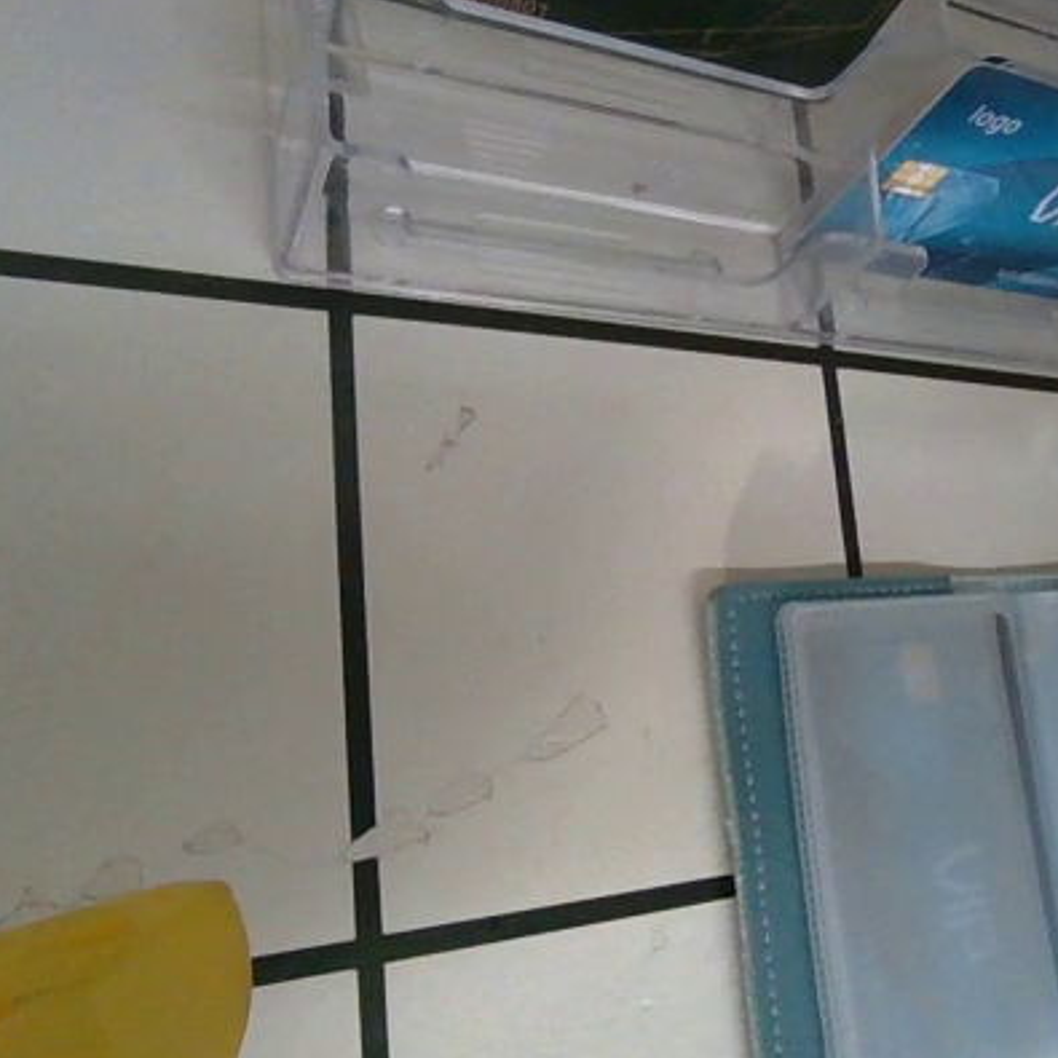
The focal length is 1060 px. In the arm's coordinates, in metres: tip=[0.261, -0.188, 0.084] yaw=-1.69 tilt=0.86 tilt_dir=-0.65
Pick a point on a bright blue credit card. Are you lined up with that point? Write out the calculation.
Bright blue credit card: pixel (1032, 186)
Spot straight below the gripper: (402, 893)
Error right in the picture ≈ 0.106 m
Error up in the picture ≈ 0.131 m
Picture right, in the arm's axes = (cos(yaw), sin(yaw)) = (cos(-1.69), sin(-1.69)) = (-0.119, -0.993)
Picture up, in the arm's axes = (-sin(yaw), cos(yaw)) = (0.993, -0.119)
Move = error right · picture right + error up · picture up = 0.106 · (-0.119, -0.993) + 0.131 · (0.993, -0.119) = (0.117, -0.121) m
New position = tip + move = (0.261, -0.188) + (0.117, -0.121) = (0.378, -0.309) m
Length of the move = √(0.117² + (-0.121)²) = 0.168 m
Lined up (within 0.02 m)? 0.168 ≥ 0.02, so no
